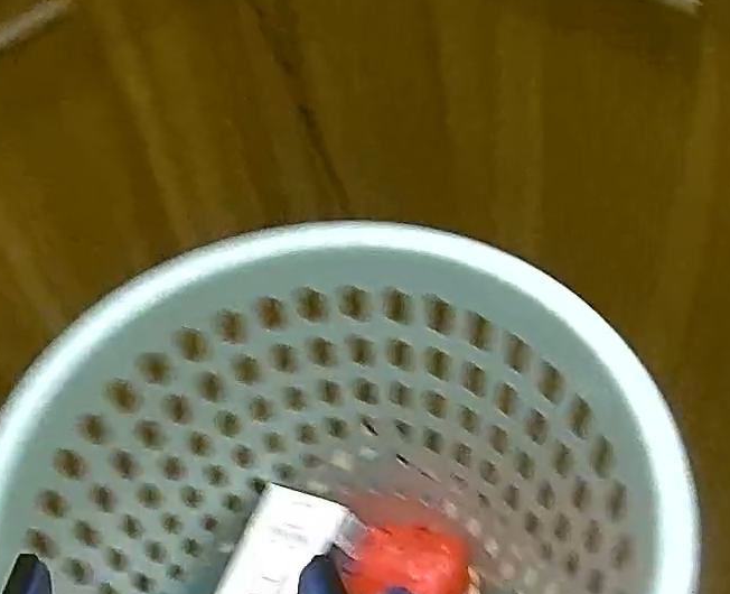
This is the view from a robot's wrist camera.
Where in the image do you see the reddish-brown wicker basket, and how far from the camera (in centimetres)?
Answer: I can't see the reddish-brown wicker basket here.
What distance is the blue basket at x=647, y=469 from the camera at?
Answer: Looks like 22.3 centimetres.
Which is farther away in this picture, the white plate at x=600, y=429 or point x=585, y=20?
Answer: I'd need a view that shows the white plate, and this one doesn't.
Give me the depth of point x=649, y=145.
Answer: It's about 38.8 centimetres away.
